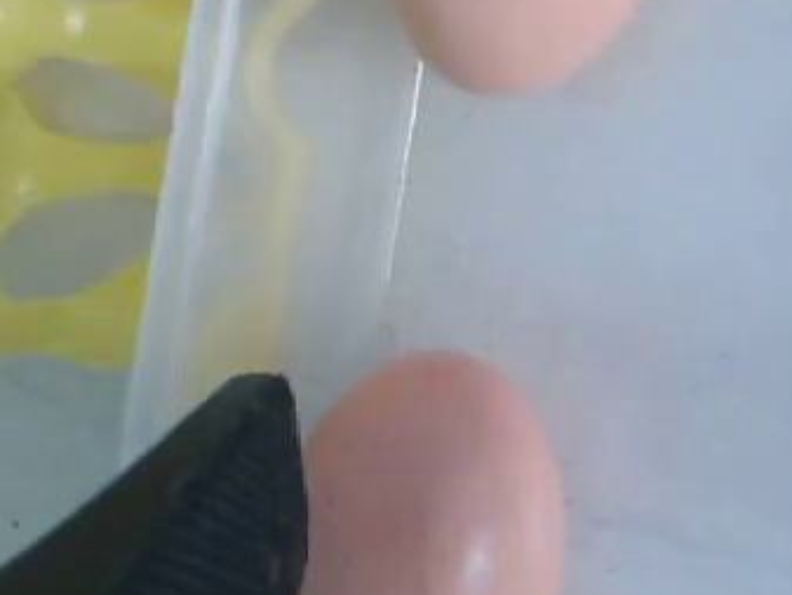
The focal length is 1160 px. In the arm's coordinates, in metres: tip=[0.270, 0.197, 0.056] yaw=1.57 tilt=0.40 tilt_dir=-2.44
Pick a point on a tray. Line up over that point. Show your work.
Tray: at (3, 10)
Going straight down, the gripper lands at: (678, 314)
Error right in the image ≈ -0.095 m
Error up in the image ≈ 0.046 m
Image right, in the arm's axes = (cos(yaw), sin(yaw)) = (cos(1.57), sin(1.57)) = (0.001, 1.000)
Image up, in the arm's axes = (-sin(yaw), cos(yaw)) = (-1.000, 0.001)
Move = error right * image right + error up * image up = -0.095 * (0.001, 1.000) + 0.046 * (-1.000, 0.001) = (-0.046, -0.095) m
Goal = tip + move = (0.270, 0.197) + (-0.046, -0.095) = (0.224, 0.102) m
Distance to move = sqrt((-0.046)^2 + (-0.095)^2) = 0.106 m
Lined up before the move (within 0.02 m)? 0.106 >= 0.02, so no
